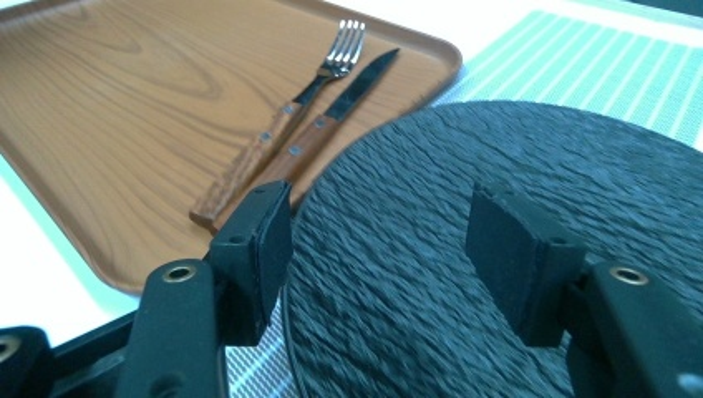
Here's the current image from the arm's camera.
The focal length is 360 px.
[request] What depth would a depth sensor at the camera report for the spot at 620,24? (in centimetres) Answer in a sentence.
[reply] The depth is 31.6 centimetres.
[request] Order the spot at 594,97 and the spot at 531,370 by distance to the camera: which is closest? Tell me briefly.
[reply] Looks like the spot at 531,370.
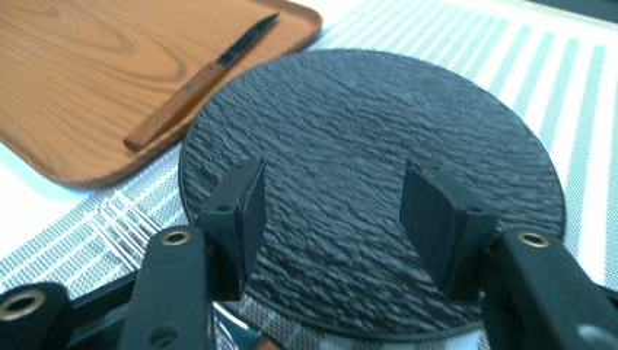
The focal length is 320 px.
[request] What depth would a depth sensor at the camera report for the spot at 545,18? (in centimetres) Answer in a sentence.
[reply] The depth is 34.7 centimetres.
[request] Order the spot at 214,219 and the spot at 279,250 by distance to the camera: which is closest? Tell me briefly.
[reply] Looks like the spot at 214,219.
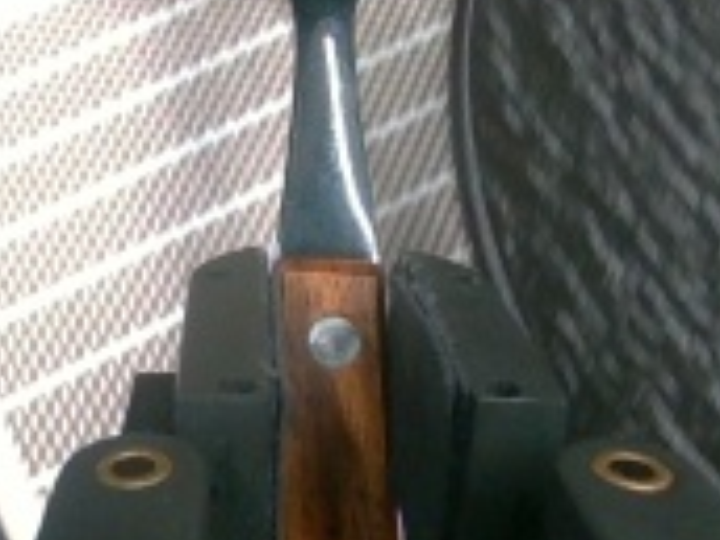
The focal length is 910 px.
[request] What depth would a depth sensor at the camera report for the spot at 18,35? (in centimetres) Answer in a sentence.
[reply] The depth is 15.3 centimetres.
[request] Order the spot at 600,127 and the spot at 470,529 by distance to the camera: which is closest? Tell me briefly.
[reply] Looks like the spot at 470,529.
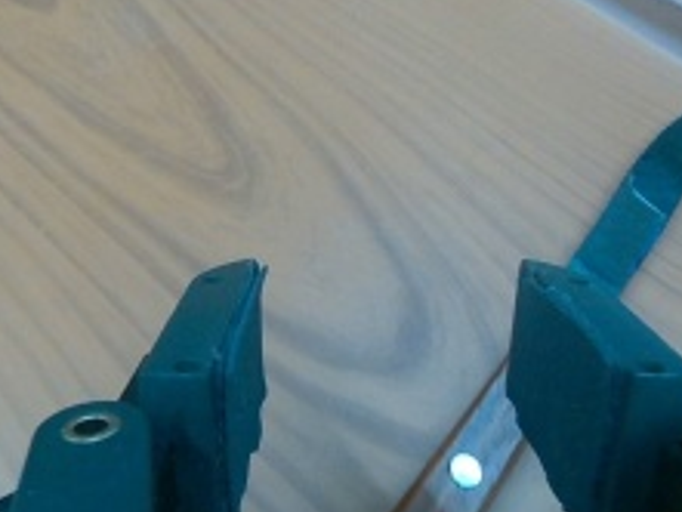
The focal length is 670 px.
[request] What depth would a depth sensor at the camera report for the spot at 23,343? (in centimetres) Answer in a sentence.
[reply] The depth is 15.4 centimetres.
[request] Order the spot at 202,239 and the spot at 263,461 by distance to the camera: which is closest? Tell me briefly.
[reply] Looks like the spot at 263,461.
